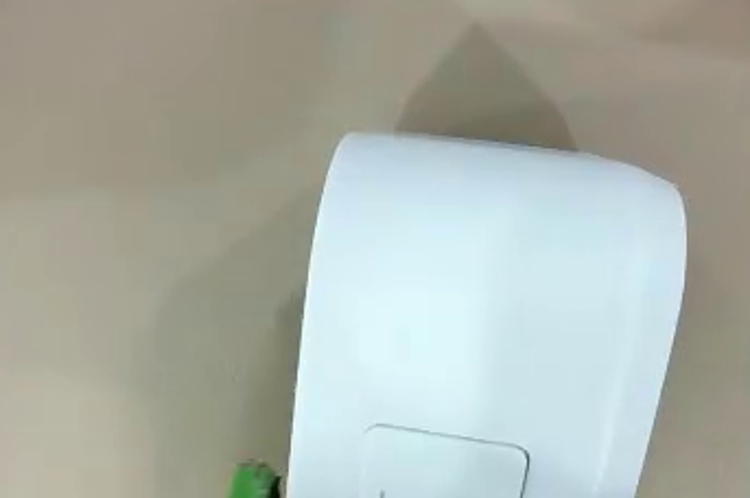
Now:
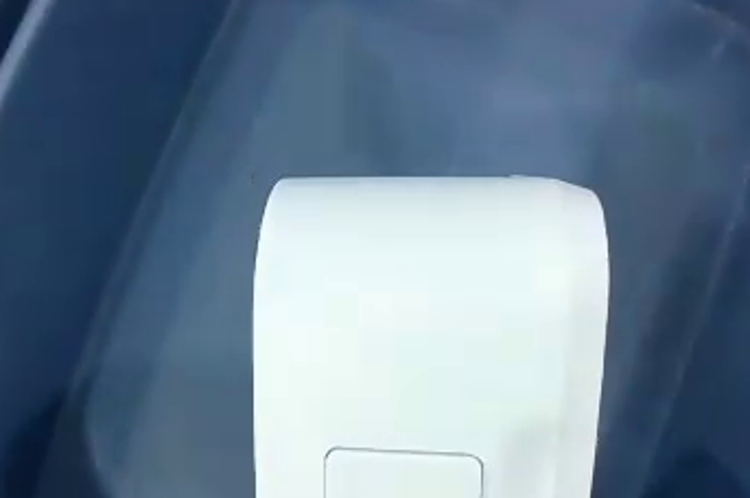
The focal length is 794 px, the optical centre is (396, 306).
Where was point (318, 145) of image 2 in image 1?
out of view
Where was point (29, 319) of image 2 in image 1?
out of view
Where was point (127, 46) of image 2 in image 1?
out of view
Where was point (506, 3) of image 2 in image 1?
out of view
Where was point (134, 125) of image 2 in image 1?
out of view
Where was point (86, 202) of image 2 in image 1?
out of view
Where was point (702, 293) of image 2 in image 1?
out of view
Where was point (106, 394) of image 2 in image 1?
out of view
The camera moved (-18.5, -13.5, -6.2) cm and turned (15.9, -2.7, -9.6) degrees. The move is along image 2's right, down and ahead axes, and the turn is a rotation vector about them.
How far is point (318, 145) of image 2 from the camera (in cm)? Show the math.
Same point in image 1: out of view, so can't triangulate
Estimated depth ~ 25.1 cm
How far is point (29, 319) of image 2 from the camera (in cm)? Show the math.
Same point in image 1: out of view, so can't triangulate
Estimated depth ~ 21.5 cm
